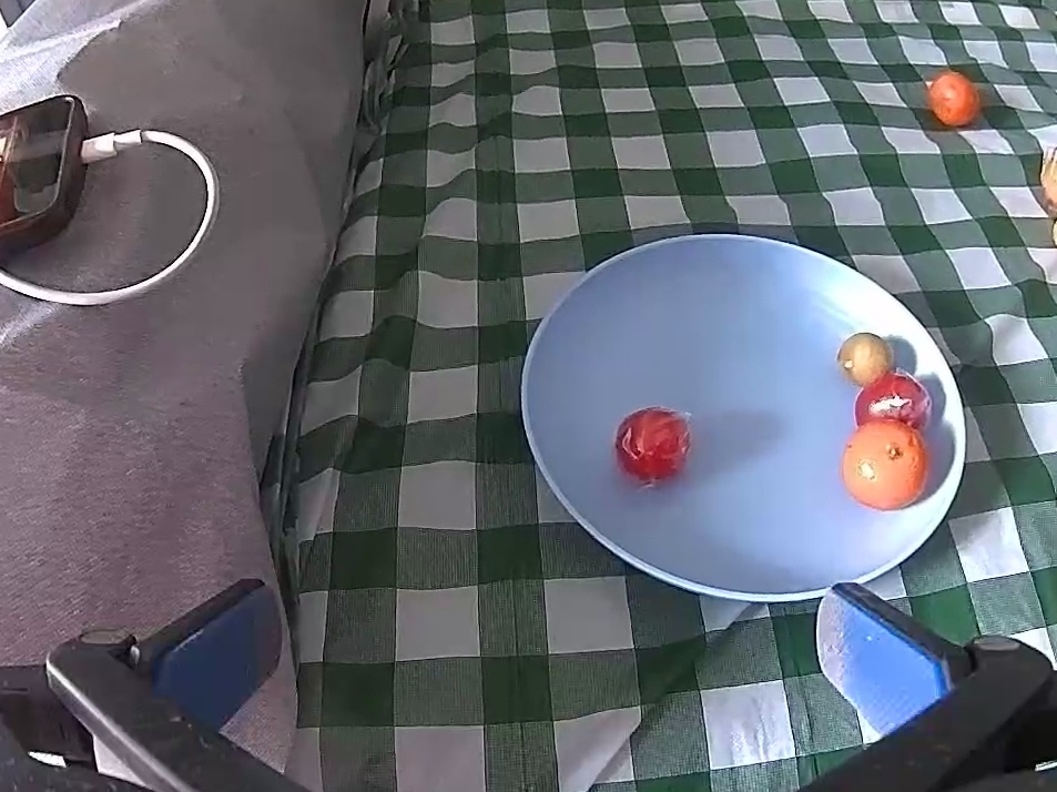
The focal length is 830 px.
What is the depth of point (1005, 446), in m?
0.343
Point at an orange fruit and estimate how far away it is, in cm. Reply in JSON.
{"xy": [883, 457], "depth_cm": 31.2}
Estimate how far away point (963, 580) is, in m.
0.306
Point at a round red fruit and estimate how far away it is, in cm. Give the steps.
Position in the image: (654, 437)
Endpoints: (652, 407), (652, 483)
Size in the image = 483 − 407 = 76 px
True size ≈ 3.0 cm
Distance = focal length × true size ÷ size in the image = 830 × 3.0 ÷ 76 = 32.8 cm
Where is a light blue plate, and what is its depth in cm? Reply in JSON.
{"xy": [729, 333], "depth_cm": 38.5}
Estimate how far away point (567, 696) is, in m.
0.286
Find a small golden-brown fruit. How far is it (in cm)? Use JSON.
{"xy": [864, 357], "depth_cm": 35.3}
